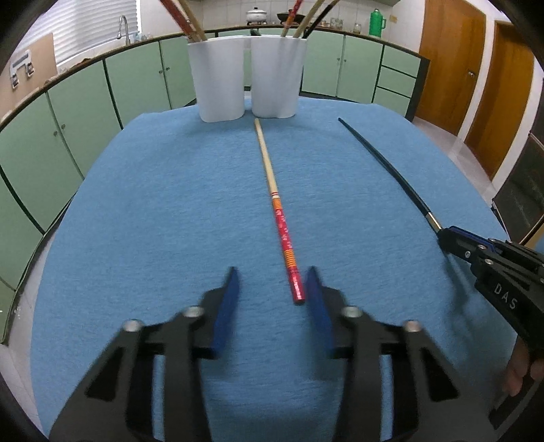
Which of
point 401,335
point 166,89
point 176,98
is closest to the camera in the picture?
point 401,335

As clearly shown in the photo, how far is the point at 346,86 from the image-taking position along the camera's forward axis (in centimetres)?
162.9

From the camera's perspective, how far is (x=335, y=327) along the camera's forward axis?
0.07m

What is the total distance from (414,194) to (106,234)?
0.935 feet

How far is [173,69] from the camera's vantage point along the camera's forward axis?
4.042 feet

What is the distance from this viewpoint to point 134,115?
111.8 centimetres

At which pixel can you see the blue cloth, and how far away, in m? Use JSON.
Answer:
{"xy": [153, 203], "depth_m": 0.161}

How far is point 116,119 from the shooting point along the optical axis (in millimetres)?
985

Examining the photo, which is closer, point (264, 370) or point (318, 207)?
point (264, 370)

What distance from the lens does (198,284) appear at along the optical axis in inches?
4.66

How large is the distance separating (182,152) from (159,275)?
0.489 ft

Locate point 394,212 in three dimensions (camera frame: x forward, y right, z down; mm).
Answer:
(159, 105, -9)

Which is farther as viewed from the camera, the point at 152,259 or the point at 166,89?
the point at 166,89

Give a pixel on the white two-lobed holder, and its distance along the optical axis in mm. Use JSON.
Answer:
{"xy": [223, 79], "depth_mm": 212}

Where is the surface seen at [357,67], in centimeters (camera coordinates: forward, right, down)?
(143.1, 78.6, -145.0)

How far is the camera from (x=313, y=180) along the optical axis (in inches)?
7.10

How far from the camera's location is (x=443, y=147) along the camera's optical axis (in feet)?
4.73

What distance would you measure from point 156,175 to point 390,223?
223 millimetres

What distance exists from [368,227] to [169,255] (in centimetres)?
14.7

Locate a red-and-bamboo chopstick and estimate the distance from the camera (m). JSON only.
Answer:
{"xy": [276, 207], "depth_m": 0.154}
